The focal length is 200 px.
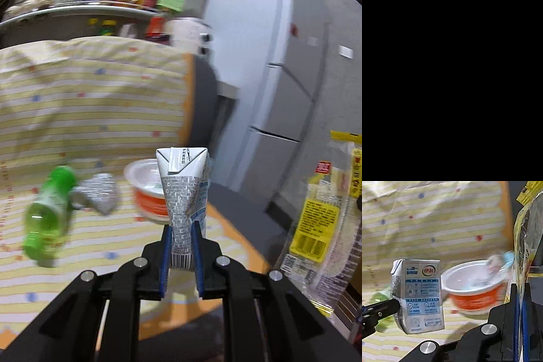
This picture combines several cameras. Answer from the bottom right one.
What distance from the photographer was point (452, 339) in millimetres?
360

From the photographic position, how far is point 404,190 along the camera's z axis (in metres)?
0.49

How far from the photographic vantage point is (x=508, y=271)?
386 mm

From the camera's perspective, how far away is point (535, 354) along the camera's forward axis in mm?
68

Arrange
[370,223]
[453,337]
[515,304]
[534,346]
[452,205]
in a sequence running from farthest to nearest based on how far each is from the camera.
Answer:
[370,223], [452,205], [453,337], [515,304], [534,346]

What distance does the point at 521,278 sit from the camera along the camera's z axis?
0.11 metres

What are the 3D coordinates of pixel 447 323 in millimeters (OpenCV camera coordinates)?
(-15, 109, 406)

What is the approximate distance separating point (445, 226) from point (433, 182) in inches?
4.75

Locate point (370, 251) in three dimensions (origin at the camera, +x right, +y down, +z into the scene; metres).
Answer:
(-0.260, -0.050, 0.572)

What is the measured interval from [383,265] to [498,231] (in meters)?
0.36

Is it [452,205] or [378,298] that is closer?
[378,298]

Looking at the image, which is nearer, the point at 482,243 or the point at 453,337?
the point at 453,337

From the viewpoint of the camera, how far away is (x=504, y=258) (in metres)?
0.41

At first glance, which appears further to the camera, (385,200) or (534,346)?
(385,200)

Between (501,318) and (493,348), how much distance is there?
2.0 cm

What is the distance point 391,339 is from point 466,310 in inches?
6.89

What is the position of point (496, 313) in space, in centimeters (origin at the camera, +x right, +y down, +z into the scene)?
(2.1, 2.2, 9.7)

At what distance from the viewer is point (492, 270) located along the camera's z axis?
1.404 feet

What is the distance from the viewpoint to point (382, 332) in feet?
1.35

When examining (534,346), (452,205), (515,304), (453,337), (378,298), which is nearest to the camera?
(534,346)

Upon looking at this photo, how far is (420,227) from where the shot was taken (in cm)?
50.9

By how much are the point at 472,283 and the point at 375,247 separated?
318mm

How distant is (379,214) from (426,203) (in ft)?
0.50
